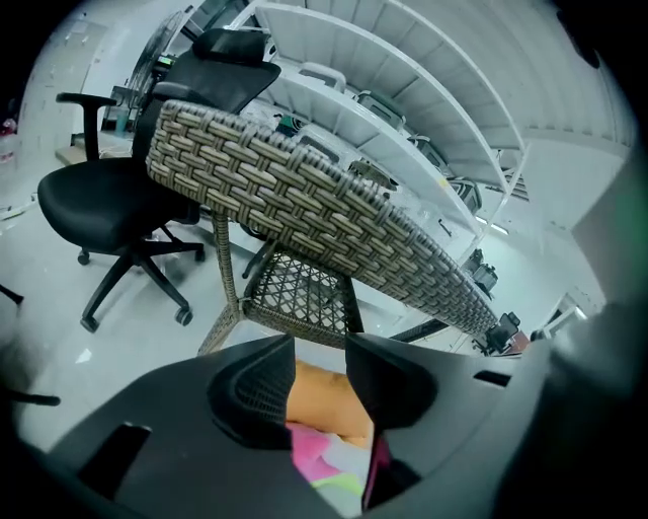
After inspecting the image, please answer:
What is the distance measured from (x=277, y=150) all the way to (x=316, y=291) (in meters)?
0.499

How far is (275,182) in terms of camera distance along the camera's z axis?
0.087m

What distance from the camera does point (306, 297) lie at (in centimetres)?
49.6

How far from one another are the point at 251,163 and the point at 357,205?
2.87 inches

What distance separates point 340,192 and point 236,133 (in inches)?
3.01

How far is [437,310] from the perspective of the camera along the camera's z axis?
155 mm

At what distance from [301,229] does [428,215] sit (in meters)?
1.099

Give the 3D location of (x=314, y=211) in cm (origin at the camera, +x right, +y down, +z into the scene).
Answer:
(-0.4, -3.3, 9.7)

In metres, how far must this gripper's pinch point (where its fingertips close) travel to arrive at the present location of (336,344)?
0.356

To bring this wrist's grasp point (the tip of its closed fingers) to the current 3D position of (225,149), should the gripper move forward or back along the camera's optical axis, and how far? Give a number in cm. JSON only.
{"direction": "back", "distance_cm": 3.5}

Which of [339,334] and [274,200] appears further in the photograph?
[339,334]

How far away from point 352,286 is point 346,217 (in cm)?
56.9

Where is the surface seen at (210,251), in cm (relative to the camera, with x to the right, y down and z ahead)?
(-65.2, -5.9, 78.5)

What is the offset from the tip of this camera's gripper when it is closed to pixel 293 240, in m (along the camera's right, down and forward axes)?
(-0.028, -0.069, -0.002)

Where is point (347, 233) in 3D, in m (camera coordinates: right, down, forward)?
(0.019, -0.020, 0.105)

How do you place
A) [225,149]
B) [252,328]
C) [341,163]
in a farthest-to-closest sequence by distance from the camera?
[341,163]
[252,328]
[225,149]

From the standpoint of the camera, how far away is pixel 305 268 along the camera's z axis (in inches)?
24.28

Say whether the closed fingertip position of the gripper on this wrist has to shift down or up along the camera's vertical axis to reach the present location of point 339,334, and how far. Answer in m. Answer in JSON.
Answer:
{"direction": "down", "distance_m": 0.147}

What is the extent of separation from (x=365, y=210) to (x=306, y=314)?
1.276 feet

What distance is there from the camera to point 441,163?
0.677 m

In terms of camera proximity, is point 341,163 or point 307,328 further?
point 341,163

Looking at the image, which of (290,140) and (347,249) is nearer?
(290,140)

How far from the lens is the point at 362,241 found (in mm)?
109

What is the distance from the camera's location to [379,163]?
3.301 feet

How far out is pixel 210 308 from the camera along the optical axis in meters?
0.561

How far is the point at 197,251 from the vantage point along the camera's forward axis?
0.685 metres

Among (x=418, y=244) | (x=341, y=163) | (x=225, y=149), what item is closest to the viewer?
(x=225, y=149)
